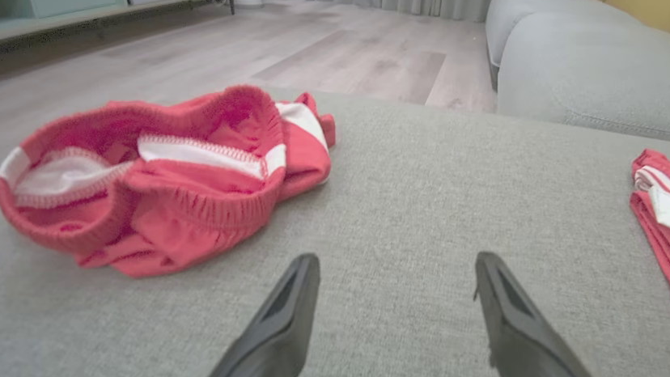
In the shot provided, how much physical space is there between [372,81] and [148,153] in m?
1.602

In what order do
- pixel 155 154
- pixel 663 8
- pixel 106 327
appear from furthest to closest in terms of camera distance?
pixel 663 8 > pixel 155 154 > pixel 106 327

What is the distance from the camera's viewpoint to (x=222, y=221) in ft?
0.663

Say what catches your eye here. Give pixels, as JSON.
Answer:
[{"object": "crumpled red-and-white garment", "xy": [160, 175]}]

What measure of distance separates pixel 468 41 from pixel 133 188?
2.775 meters

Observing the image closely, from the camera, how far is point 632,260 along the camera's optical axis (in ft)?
0.630

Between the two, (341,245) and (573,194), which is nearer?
(341,245)

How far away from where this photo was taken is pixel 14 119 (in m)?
1.310

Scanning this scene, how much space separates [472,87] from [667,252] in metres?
1.693

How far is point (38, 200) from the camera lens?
21.5 centimetres

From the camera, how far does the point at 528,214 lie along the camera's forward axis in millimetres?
230

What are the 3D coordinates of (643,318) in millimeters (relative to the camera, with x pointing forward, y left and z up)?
(161, -145, -60)

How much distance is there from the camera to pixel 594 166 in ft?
0.935

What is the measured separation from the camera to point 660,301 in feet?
0.550

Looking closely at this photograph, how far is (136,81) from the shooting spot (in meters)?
1.630

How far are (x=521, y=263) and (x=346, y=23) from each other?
2925mm

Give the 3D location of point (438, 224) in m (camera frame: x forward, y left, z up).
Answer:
(0.225, -0.060, -0.021)

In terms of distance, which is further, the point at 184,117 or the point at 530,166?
the point at 530,166
